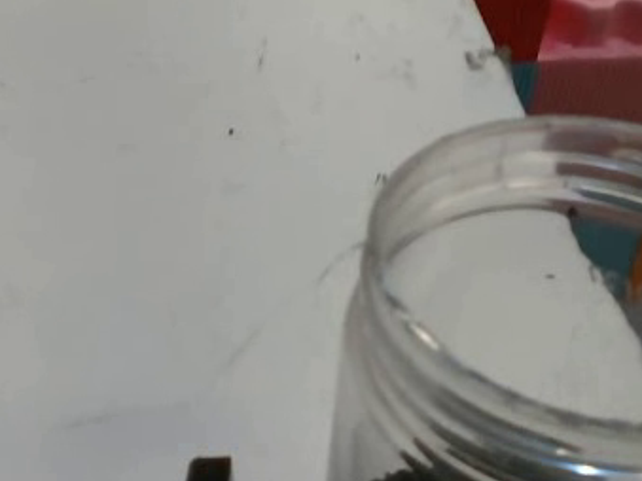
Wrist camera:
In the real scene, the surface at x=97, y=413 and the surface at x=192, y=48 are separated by 21.8 centimetres, point to point.
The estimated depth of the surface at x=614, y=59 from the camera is 99.6 centimetres.
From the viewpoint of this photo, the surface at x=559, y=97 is 101.7 centimetres away.
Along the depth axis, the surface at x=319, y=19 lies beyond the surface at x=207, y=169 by 9.1 centimetres.
